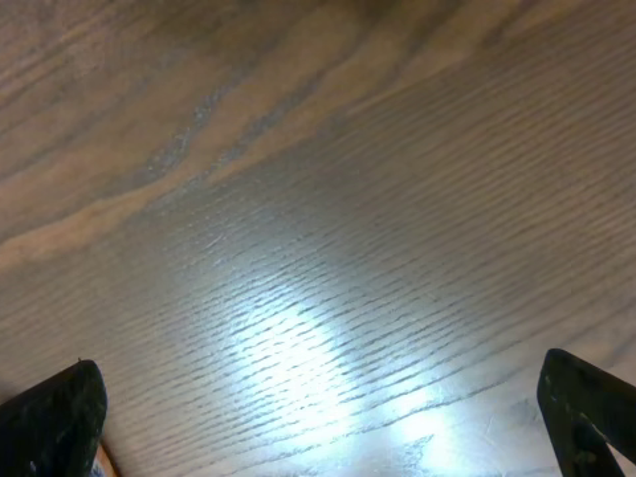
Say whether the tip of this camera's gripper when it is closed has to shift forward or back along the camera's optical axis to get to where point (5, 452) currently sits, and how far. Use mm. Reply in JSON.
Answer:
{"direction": "back", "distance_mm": 28}

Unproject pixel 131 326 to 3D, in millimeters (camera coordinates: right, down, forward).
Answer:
(-100, 47, 229)

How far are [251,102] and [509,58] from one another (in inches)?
4.63

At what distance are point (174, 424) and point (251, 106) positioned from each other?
0.18 m

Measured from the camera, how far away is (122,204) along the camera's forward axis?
21.1 centimetres

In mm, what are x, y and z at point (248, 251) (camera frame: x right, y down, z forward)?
(-35, 6, 216)

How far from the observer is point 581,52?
7.47 inches

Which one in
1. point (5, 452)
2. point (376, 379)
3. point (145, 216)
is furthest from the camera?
point (376, 379)

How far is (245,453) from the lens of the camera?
0.25m

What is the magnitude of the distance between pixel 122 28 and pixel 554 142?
0.670ft

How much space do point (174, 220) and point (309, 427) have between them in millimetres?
137

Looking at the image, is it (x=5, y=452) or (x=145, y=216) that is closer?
(x=5, y=452)

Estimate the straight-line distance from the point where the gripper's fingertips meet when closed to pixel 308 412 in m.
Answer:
0.16

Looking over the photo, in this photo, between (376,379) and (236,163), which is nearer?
(236,163)

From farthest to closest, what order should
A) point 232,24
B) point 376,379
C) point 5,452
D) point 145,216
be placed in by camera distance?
point 376,379
point 145,216
point 232,24
point 5,452

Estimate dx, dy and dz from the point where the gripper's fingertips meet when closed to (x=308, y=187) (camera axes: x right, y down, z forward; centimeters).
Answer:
(-0.3, -5.9, 11.3)

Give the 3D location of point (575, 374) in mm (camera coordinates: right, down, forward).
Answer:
(50, 26, 83)

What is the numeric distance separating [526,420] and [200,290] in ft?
0.63

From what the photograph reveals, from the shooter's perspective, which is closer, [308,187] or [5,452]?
[5,452]

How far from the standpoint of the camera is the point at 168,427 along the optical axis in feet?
0.81

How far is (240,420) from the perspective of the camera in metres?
0.24

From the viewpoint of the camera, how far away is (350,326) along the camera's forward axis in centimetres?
22.6

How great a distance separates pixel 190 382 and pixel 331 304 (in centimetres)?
9.2

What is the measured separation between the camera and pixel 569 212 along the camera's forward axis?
20.9cm

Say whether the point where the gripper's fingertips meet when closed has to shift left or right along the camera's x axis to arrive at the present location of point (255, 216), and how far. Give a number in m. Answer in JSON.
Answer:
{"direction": "left", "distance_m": 0.030}

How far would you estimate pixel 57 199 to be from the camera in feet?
0.69

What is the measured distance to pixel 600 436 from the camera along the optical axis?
77mm
